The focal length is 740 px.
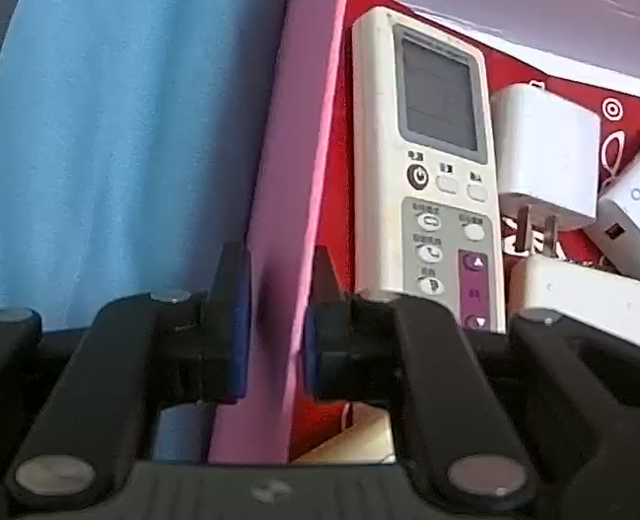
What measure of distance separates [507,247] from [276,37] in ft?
0.388

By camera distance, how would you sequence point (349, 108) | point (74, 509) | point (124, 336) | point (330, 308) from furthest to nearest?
point (349, 108)
point (330, 308)
point (124, 336)
point (74, 509)

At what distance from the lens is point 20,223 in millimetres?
223

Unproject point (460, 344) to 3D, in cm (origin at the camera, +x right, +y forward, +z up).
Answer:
(1.8, 9.6, -1.1)

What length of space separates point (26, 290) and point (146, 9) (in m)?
0.116

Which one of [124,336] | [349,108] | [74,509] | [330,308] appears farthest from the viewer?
[349,108]

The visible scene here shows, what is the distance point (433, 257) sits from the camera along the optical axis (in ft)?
0.715

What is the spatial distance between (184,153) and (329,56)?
0.351ft

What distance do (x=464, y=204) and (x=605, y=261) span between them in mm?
80

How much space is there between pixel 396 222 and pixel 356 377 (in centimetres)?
10.9

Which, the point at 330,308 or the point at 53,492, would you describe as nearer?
the point at 53,492

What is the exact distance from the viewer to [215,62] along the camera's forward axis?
264mm

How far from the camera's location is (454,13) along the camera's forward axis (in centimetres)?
28.8

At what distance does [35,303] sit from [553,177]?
17.8 centimetres

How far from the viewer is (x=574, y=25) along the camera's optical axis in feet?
0.943

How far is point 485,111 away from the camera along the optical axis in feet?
0.817

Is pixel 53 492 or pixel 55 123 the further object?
pixel 55 123

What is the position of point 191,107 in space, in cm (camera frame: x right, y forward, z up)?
(-4.6, 25.7, 5.4)

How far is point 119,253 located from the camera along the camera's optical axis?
0.234 metres

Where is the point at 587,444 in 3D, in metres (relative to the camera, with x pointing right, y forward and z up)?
(0.028, 0.072, -0.020)

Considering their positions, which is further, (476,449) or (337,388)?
(337,388)

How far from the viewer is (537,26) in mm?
290

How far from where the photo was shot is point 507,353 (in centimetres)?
10.3
